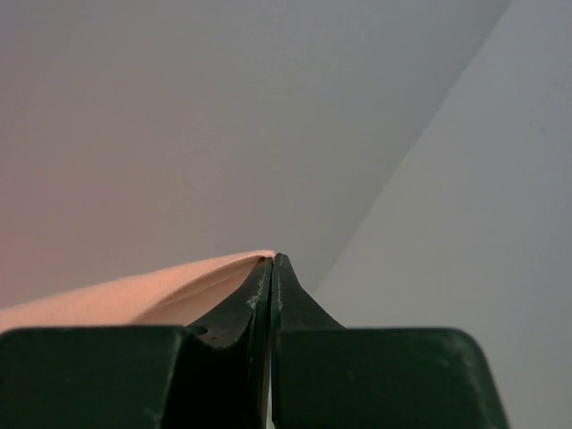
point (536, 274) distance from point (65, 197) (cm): 46
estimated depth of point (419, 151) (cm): 42
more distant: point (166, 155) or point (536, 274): point (166, 155)
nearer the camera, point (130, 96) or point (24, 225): point (130, 96)
